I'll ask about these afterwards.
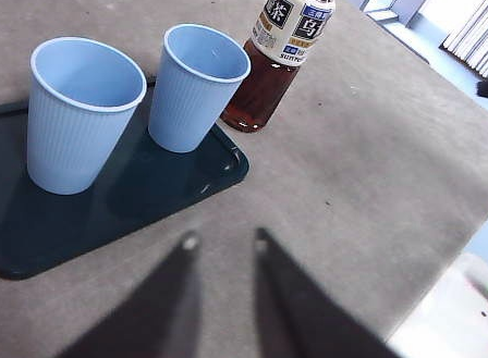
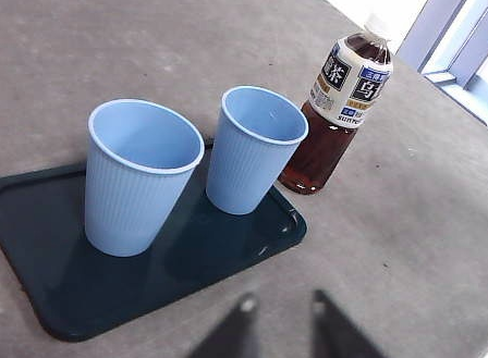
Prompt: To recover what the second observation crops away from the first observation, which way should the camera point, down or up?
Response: down

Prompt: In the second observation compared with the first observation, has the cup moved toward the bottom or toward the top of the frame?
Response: toward the bottom

